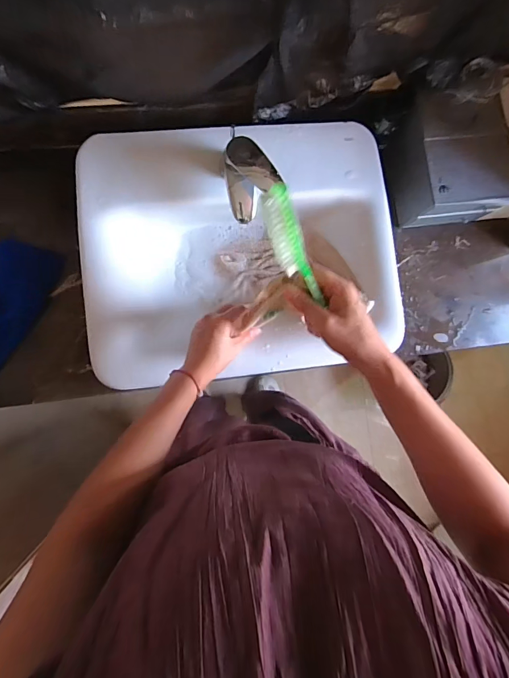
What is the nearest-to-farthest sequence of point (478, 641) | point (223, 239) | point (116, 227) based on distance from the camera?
1. point (478, 641)
2. point (116, 227)
3. point (223, 239)

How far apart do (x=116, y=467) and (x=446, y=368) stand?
123.4 centimetres

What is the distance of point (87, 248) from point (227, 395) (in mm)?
829

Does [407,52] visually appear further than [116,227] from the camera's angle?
No

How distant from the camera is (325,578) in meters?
0.240

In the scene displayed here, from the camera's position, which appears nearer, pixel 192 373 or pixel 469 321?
pixel 192 373

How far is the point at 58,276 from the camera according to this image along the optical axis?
0.844 meters

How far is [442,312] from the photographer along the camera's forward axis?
0.783 m

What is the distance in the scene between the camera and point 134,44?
466mm

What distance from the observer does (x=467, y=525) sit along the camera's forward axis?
389mm

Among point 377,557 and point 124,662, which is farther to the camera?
point 377,557

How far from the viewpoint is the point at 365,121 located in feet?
2.239

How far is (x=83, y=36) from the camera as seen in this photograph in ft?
1.458

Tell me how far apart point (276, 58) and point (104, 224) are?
1.227 ft

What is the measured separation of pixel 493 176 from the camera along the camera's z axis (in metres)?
0.665

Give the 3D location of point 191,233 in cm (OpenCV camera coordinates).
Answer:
(-12.3, -21.0, 74.0)

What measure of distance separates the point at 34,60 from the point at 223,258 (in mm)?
410

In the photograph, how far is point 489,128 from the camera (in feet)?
2.156

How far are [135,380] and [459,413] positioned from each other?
4.867ft

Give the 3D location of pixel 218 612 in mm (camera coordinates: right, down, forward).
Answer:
(-20, 150, 223)

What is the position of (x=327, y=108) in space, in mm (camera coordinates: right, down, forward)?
(136, -427, 677)

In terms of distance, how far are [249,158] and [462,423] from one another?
4.927 feet

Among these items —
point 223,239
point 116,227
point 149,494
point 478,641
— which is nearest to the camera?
point 478,641
